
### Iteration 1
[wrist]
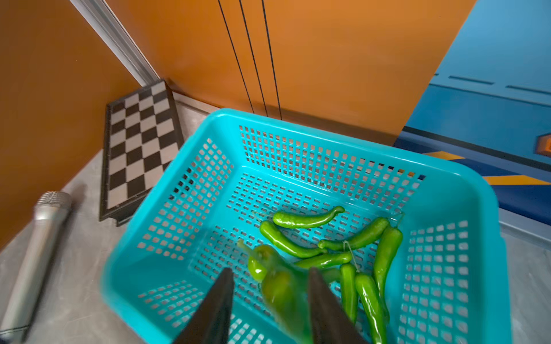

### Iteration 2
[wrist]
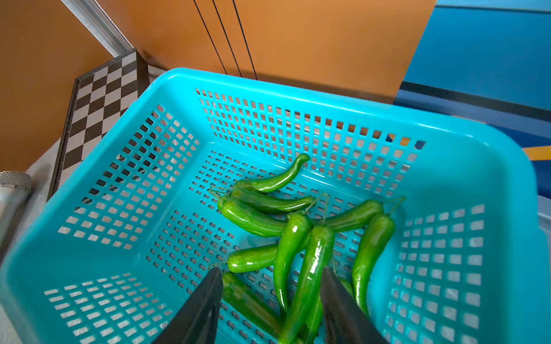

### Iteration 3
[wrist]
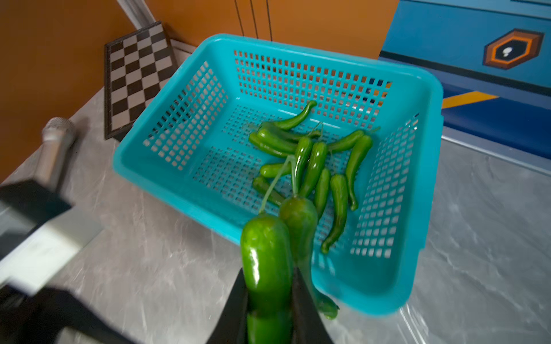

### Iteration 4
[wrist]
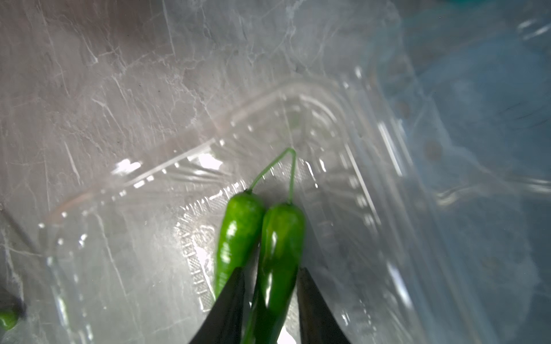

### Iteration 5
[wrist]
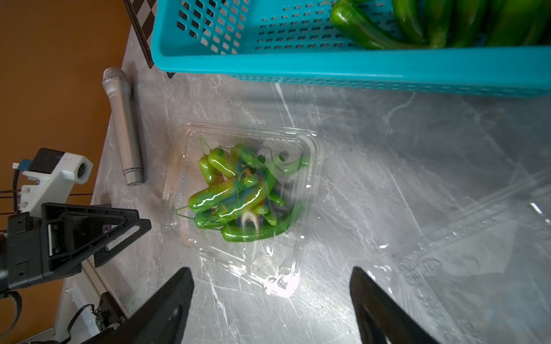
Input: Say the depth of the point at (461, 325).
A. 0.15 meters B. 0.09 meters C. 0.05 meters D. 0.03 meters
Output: A
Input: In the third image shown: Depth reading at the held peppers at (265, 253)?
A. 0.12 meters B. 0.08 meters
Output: B
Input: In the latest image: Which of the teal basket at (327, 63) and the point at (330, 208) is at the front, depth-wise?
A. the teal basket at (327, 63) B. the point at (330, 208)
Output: A
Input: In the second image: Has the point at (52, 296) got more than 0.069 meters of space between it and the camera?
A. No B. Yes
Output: B
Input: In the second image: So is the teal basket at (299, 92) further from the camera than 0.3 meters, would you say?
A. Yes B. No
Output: B
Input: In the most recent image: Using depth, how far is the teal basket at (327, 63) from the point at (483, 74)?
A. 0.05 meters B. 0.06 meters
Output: B
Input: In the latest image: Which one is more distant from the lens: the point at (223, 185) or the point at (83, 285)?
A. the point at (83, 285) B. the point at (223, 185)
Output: A
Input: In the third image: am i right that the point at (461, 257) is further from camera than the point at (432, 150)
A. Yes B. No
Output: A
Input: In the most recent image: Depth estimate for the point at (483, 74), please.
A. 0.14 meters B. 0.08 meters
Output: B
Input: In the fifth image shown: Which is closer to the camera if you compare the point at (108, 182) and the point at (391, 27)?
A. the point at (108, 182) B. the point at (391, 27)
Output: B
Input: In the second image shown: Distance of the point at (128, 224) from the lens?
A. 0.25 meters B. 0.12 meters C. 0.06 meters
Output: A
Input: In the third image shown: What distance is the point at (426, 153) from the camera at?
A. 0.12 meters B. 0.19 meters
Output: B
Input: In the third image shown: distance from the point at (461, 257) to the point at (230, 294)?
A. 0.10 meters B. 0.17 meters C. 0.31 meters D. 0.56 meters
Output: C
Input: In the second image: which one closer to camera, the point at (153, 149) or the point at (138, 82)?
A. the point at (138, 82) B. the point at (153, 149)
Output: B
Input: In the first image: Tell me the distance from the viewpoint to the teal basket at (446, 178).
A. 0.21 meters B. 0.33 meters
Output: A
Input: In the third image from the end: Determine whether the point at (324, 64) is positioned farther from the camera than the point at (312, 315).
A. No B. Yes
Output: B
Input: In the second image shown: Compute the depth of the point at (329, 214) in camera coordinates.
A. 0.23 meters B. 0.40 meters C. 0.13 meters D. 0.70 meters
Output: A
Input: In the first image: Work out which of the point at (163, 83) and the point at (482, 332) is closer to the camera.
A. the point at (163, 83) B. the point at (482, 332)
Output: B
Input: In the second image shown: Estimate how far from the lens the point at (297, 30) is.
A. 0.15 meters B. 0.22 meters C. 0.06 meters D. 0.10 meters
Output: B
